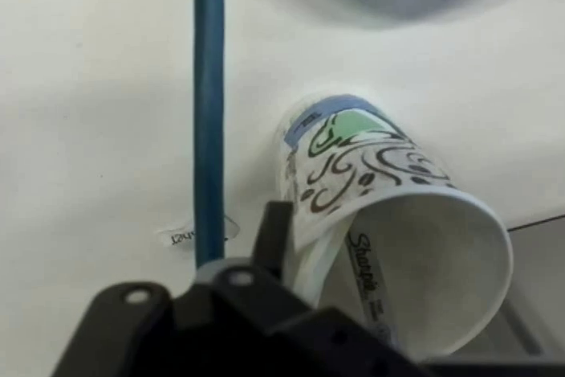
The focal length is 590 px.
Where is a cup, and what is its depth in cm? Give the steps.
Location: (403, 259)
Edge pixels: (280, 151), (481, 329)
Span in pixels = √((481 - 280)² + (329 - 151)²) = 268 px
True span ≈ 11.3 cm
Depth = focal length · true span / span in pixels = 590 · 11.3 / 268 = 24.9 cm
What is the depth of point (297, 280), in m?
0.199
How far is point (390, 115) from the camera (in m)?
0.304
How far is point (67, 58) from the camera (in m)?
0.255
